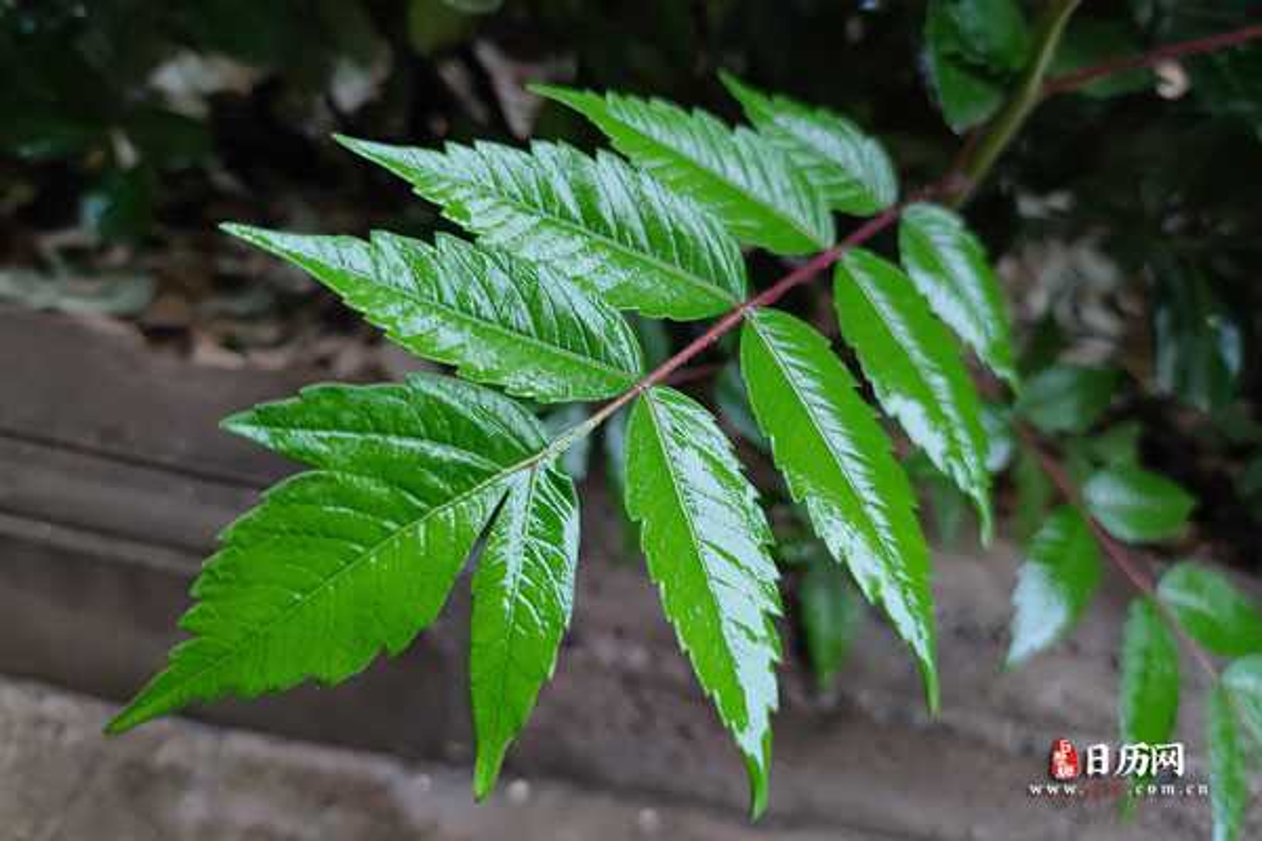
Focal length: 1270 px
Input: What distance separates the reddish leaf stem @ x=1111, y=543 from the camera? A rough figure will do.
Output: 31 cm.
